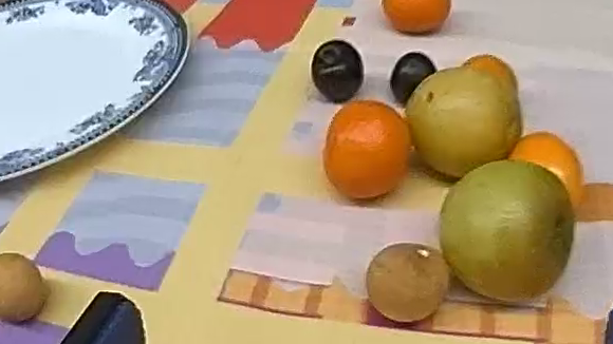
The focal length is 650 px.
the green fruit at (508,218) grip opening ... 0.045m
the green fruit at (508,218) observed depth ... 0.204m
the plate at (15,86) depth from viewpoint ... 0.344m
